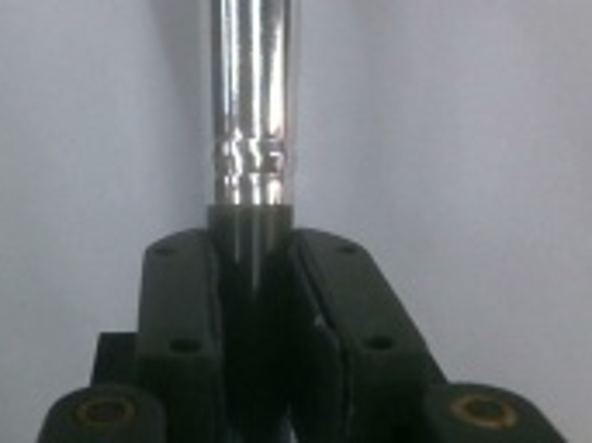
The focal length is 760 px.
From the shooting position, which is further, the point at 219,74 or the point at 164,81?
the point at 164,81

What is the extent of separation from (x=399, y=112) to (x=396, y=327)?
72mm

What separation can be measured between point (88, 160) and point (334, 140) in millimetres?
46

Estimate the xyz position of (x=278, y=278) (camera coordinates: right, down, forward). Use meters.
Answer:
(-0.002, 0.007, 0.091)

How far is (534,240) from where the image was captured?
141 millimetres

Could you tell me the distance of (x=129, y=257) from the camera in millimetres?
134

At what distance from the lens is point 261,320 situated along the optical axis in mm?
90

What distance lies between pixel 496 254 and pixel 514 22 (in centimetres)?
4.4

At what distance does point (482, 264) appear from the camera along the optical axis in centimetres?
13.9

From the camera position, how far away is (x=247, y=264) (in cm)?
9.0

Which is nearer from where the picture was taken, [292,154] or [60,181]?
[292,154]

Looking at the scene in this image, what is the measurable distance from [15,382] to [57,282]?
0.02 m

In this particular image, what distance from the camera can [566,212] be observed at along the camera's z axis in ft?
0.47

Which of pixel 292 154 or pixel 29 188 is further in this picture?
pixel 29 188

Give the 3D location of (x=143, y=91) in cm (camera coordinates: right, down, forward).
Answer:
(-2.9, -2.4, 14.0)

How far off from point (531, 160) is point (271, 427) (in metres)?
0.08

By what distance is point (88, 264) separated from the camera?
0.13 metres

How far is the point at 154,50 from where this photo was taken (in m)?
0.14

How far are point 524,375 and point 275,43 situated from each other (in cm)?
7.8

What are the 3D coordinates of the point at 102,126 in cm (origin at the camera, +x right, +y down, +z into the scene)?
(-3.7, -1.8, 13.8)

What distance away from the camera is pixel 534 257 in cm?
14.0
